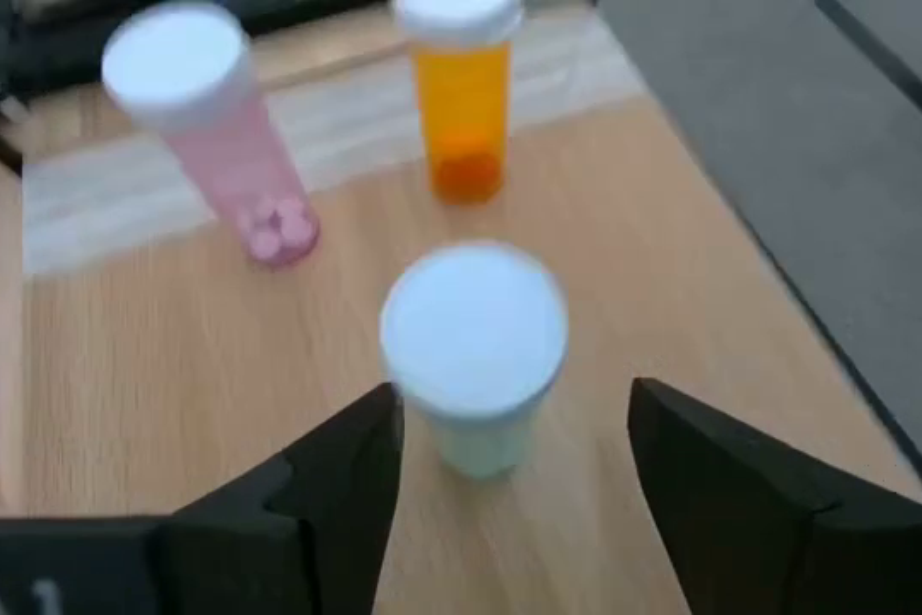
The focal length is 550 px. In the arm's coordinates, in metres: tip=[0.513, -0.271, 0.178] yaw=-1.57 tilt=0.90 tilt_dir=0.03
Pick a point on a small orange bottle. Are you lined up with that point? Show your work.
Small orange bottle: at (461, 31)
Spot straight below the gripper: (520, 402)
Gap right in the image ≈ -0.010 m
Gap up in the image ≈ 0.060 m
Image right, in the arm's axes = (cos(yaw), sin(yaw)) = (cos(-1.57), sin(-1.57)) = (0.001, -1.000)
Image up, in the arm's axes = (-sin(yaw), cos(yaw)) = (1.000, 0.001)
Move = gap right × image right + gap up × image up = -0.010 × (0.001, -1.000) + 0.060 × (1.000, 0.001) = (0.060, 0.010) m
Goal = tip + move = (0.513, -0.271) + (0.060, 0.010) = (0.573, -0.261) m
Distance to move = √(0.060² + 0.010²) = 0.061 m
Lined up (within 0.02 m)? 0.061 ≥ 0.02, so no
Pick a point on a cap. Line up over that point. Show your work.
Cap: at (472, 318)
Spot straight below the gripper: (520, 402)
Gap right in the image ≈ -0.008 m
Gap up in the image ≈ -0.004 m
Image right, in the arm's axes = (cos(yaw), sin(yaw)) = (cos(-1.57), sin(-1.57)) = (0.001, -1.000)
Image up, in the arm's axes = (-sin(yaw), cos(yaw)) = (1.000, 0.001)
Move = gap right × image right + gap up × image up = -0.008 × (0.001, -1.000) + (-0.004) × (1.000, 0.001) = (-0.004, 0.008) m
Goal = tip + move = (0.513, -0.271) + (-0.004, 0.008) = (0.509, -0.263) m
Distance to move = √((-0.004)² + 0.008²) = 0.009 m
Already lined up (within 0.02 m)? 0.009 < 0.02, so yes
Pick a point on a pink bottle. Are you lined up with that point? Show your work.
Pink bottle: at (180, 82)
Spot straight below the gripper: (520, 402)
Gap right in the image ≈ -0.061 m
Gap up in the image ≈ 0.044 m
Image right, in the arm's axes = (cos(yaw), sin(yaw)) = (cos(-1.57), sin(-1.57)) = (0.001, -1.000)
Image up, in the arm's axes = (-sin(yaw), cos(yaw)) = (1.000, 0.001)
Move = gap right × image right + gap up × image up = -0.061 × (0.001, -1.000) + 0.044 × (1.000, 0.001) = (0.044, 0.061) m
Goal = tip + move = (0.513, -0.271) + (0.044, 0.061) = (0.557, -0.210) m
Distance to move = √(0.044² + 0.061²) = 0.075 m
Lined up (within 0.02 m)? 0.075 ≥ 0.02, so no
